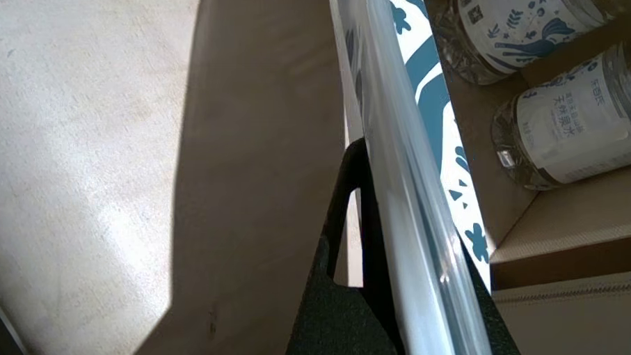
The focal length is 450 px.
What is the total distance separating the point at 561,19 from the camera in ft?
0.797

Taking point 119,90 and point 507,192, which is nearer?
point 119,90

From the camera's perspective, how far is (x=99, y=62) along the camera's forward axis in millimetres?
167

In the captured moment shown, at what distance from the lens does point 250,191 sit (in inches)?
7.28

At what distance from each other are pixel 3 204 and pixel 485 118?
274mm

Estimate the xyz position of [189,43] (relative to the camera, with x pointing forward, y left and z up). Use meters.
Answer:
(0.190, 0.053, 0.056)

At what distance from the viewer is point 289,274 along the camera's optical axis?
0.183 m

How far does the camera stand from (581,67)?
260 millimetres

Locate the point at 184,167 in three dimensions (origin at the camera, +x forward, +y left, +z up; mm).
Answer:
(173, 49, 4)

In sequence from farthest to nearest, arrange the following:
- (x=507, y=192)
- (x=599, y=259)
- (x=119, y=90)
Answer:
1. (x=507, y=192)
2. (x=599, y=259)
3. (x=119, y=90)

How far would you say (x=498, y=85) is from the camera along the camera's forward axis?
327mm

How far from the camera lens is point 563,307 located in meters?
0.225

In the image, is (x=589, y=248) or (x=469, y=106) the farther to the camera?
(x=469, y=106)

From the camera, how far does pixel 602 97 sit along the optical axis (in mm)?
241

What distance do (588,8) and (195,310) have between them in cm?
24.7

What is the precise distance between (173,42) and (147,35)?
0.034ft

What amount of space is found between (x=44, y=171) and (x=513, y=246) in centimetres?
23.4

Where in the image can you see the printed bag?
[412, 145]
